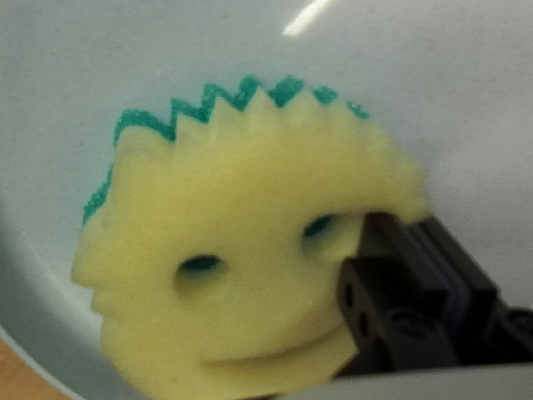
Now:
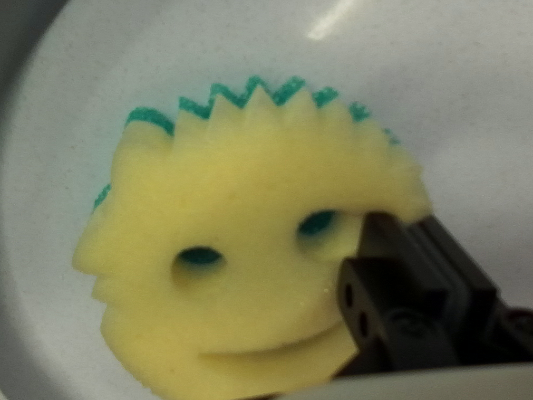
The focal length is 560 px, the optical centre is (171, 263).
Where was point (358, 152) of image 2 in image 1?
moved
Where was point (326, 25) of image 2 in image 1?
out of view
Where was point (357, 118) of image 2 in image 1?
moved
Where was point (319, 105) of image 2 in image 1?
moved
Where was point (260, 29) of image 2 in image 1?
out of view
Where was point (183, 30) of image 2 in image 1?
out of view
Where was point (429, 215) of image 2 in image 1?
on the gripper
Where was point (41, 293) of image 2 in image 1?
[26, 190]
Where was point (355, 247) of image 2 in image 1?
moved
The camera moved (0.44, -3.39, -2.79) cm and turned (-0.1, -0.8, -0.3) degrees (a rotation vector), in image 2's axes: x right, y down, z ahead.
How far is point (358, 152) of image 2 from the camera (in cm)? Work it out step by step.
In image 1: it moved, so can't triangulate
Estimated depth ≈ 13.7 cm
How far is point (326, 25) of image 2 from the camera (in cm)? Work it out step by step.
In image 1: out of view, so can't triangulate
Estimated depth ≈ 16.2 cm
